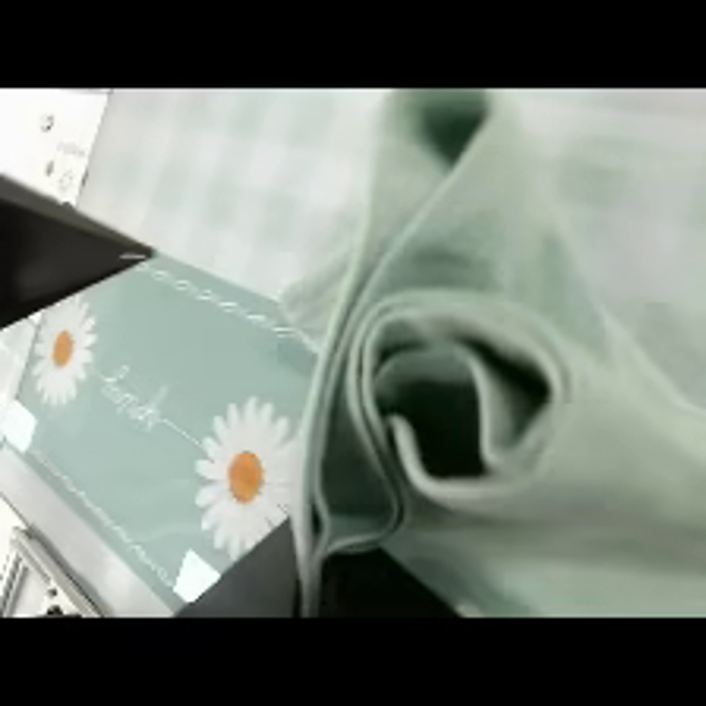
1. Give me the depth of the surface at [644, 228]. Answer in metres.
Roughly 0.382 metres.
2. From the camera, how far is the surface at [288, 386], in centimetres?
Estimated at 55.1 centimetres.
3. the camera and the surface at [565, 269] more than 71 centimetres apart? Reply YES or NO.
NO.
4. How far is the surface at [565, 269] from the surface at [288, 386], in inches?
I'd say 8.9 inches.
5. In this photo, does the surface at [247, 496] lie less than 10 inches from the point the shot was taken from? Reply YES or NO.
NO.
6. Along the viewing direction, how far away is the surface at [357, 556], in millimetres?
It's 161 millimetres away.
